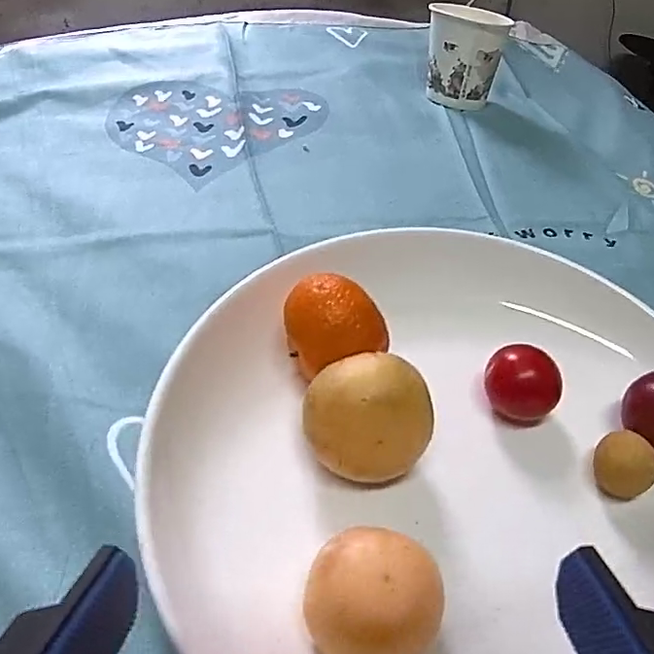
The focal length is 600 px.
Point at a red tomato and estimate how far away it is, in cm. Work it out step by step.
Pixel: (523, 382)
Opposite edges: (523, 344), (523, 426)
Size in pixels = 426 - 344 = 82 px
True size ≈ 3.4 cm
Depth = focal length × true size / size in pixels = 600 × 3.4 / 82 = 24.9 cm
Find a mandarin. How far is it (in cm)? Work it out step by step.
Pixel: (333, 324)
Opposite edges: (286, 337), (374, 302)
Size in pixels = √((374 - 286)² + (337 - 302)²) = 95 px
True size ≈ 3.6 cm
Depth = focal length × true size / size in pixels = 600 × 3.6 / 95 = 22.7 cm
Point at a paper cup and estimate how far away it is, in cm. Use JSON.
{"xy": [469, 54], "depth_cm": 42.0}
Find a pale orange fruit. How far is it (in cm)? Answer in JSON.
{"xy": [372, 601], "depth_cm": 16.2}
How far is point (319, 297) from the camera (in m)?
0.220
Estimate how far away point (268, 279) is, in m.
0.242
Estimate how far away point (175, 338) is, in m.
0.259
